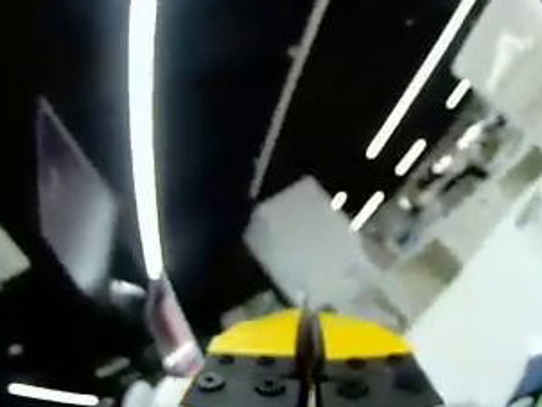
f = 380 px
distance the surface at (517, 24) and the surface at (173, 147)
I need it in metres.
About 3.261 metres.
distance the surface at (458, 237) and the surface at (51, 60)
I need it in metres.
About 3.072 metres.
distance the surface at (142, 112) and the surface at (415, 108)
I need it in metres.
About 3.493 metres.
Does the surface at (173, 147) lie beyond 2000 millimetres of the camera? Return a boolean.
True
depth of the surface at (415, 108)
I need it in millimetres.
4490 millimetres from the camera.
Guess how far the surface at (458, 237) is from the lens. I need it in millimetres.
About 2667 millimetres.
